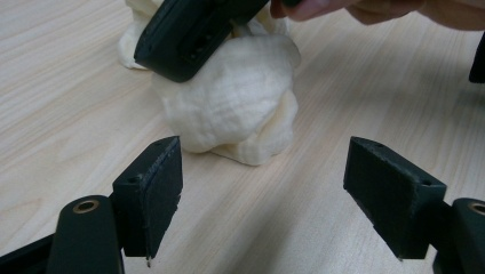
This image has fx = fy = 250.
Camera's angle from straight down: 32°
